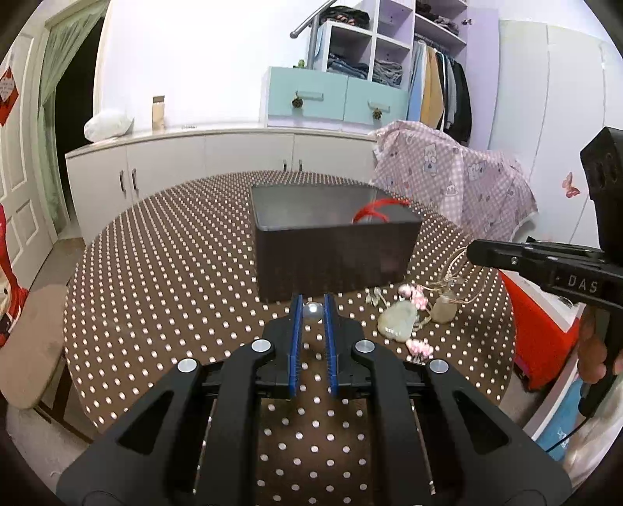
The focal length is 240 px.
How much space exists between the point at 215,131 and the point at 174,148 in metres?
0.187

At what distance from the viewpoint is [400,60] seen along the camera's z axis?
101.9cm

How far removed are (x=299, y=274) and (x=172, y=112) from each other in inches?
56.35

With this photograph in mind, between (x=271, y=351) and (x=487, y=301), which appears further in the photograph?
(x=487, y=301)

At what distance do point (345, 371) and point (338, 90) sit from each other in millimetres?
1183

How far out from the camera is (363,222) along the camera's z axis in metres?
0.173

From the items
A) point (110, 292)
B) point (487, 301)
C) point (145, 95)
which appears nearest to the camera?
point (110, 292)

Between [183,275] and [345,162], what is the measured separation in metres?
0.996

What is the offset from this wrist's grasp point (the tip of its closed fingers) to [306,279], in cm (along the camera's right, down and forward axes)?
(-0.5, -0.5, 5.3)

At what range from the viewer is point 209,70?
3.340 feet

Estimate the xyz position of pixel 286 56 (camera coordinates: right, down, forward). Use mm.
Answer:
(-155, -1075, 1097)

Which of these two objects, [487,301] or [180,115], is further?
[180,115]

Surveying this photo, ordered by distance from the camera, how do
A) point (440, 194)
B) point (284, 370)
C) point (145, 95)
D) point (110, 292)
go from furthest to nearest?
point (145, 95) → point (440, 194) → point (110, 292) → point (284, 370)

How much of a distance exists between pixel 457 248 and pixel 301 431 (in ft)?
0.993

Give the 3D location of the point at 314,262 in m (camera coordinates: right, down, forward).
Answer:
(0.000, 0.016, 0.178)

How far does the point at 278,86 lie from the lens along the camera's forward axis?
2.933 ft

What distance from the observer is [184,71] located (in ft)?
3.186

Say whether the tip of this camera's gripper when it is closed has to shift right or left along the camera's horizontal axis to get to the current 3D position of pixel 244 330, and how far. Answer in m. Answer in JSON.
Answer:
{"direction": "left", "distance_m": 0.049}

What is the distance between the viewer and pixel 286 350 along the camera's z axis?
0.250 feet

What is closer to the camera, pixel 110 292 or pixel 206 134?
pixel 110 292

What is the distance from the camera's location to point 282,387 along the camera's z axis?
0.063 metres

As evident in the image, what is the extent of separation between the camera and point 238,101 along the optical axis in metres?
1.173

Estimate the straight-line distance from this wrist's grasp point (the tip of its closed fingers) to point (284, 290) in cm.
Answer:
5.8

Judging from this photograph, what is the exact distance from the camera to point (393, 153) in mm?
1042

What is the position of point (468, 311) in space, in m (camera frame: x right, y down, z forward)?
(0.151, 0.069, 0.193)

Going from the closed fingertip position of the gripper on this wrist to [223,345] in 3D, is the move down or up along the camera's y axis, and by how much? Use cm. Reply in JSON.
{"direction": "down", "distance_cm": 3.6}

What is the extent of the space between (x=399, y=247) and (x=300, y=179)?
12.89 inches
